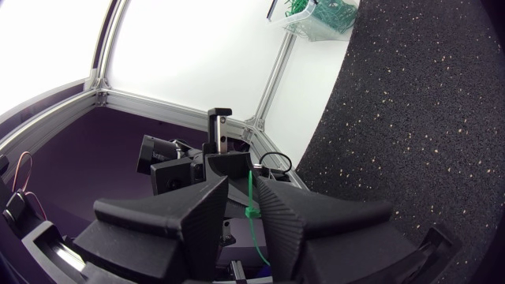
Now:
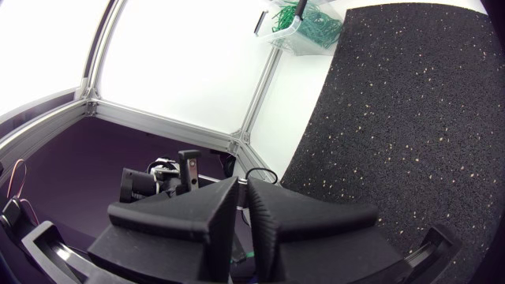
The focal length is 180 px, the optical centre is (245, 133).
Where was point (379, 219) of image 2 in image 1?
[397, 212]
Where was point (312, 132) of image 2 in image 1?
[328, 119]
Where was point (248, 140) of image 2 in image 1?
[262, 128]
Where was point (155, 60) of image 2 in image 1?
[165, 48]
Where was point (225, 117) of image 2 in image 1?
[239, 104]
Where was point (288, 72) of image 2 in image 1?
[303, 57]
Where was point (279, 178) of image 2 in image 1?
[294, 166]
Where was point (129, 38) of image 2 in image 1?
[139, 27]
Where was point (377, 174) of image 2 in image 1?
[395, 164]
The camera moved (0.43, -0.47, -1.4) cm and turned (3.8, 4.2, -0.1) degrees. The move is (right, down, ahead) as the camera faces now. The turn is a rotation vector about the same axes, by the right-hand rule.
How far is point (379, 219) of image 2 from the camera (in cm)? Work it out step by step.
In image 1: (397, 212)
Lens distortion: too large to triangulate
Estimated depth ≈ 22.5 cm
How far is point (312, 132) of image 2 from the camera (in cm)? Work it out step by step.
In image 1: (328, 119)
Lens distortion: too large to triangulate
Estimated depth ≈ 45.8 cm
